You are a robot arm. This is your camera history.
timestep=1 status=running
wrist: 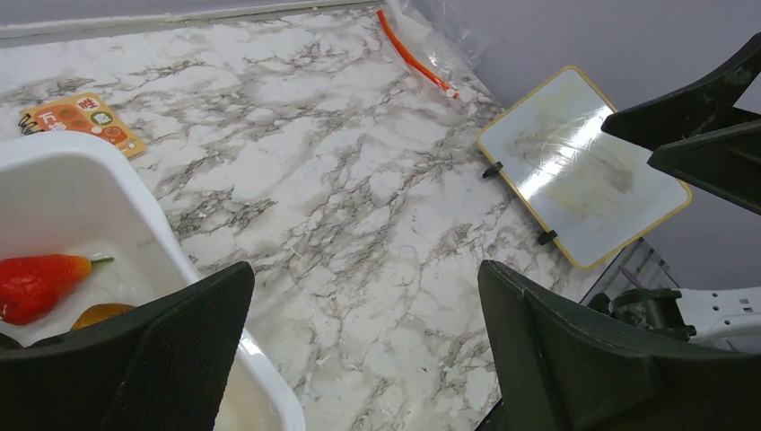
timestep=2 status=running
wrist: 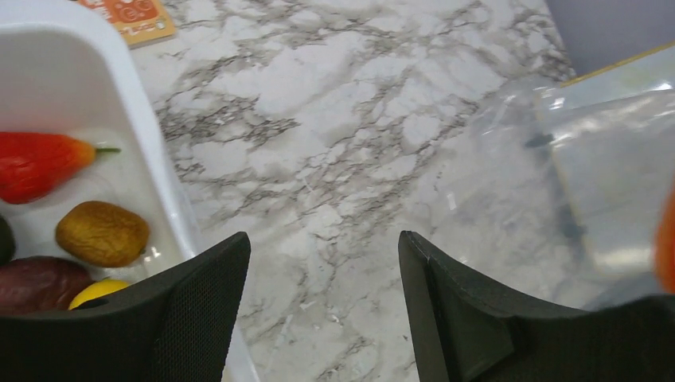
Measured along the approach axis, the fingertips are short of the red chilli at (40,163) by 4.5 inches.
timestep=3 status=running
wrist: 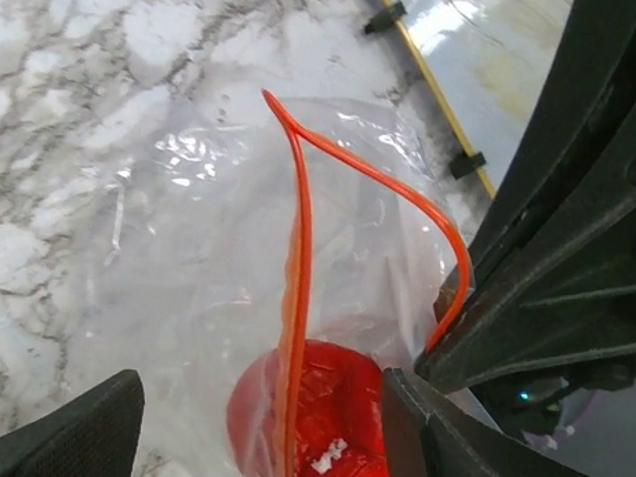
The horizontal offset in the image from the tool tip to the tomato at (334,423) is 0.8 inches right.
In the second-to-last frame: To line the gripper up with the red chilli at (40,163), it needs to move 9.1 inches left.
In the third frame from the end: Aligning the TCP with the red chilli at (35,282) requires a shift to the left.
